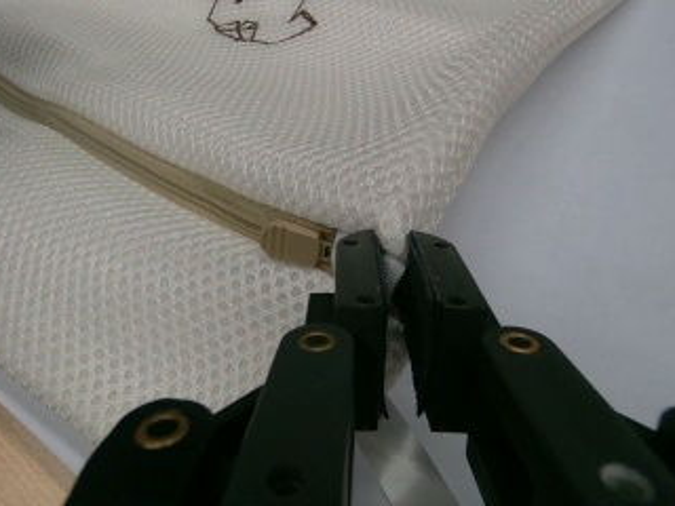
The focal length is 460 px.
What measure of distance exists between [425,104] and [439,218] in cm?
4.9

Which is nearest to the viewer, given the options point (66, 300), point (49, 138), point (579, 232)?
point (66, 300)

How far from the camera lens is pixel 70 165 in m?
0.169

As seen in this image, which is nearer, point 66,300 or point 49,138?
point 66,300

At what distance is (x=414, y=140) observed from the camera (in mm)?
128

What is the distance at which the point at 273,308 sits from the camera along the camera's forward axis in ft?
0.361

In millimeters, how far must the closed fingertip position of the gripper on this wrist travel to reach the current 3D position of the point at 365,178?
26

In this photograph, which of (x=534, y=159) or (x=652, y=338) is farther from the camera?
(x=534, y=159)

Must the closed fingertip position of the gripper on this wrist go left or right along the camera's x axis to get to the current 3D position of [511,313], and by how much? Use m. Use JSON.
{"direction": "right", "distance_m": 0.041}

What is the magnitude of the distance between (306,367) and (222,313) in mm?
54

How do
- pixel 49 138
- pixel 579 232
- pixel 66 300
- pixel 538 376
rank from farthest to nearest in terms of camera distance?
pixel 49 138
pixel 579 232
pixel 66 300
pixel 538 376

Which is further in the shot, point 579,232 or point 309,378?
point 579,232

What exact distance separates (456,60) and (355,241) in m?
0.111

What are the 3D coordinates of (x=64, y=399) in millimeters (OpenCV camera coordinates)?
(-65, 35, 111)

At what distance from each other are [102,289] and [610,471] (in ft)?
0.400

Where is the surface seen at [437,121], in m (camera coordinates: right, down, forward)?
(0.030, -0.039, 0.135)

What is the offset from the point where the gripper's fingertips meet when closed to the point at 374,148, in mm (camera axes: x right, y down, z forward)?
(-2, -36, 18)

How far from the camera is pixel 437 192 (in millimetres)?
119

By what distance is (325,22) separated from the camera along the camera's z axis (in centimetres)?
21.5

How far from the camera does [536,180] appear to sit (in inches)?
6.42

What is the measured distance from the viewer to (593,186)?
0.160 meters

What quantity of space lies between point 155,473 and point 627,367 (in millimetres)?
128

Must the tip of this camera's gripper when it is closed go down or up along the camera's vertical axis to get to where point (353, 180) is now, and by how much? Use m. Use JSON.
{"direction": "up", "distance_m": 0.025}

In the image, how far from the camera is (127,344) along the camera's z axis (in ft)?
0.380

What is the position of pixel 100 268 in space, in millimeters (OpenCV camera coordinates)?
(-66, 4, 129)

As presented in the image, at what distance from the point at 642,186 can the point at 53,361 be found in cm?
19.3

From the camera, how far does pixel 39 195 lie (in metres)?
0.159
